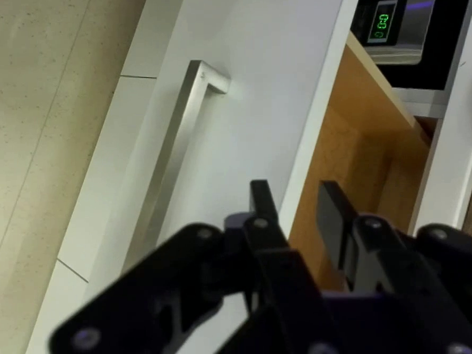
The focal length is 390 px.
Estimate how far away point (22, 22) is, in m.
0.85
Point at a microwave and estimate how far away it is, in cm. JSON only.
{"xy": [412, 4], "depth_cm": 53.8}
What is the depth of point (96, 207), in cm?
90.3
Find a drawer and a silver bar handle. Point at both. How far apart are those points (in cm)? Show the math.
Drawer: at (99, 192), depth ≈ 91.1 cm
Silver bar handle: at (202, 76), depth ≈ 26.4 cm
Difference across the image ≈ 30.3 cm
Depth difference = 91.1 − 26.4 = 64.7 cm
Straight-line distance = √(difference across the image² + depth difference²) = √(30.3² + 64.7²) = 71.4 cm
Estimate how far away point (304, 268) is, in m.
0.10
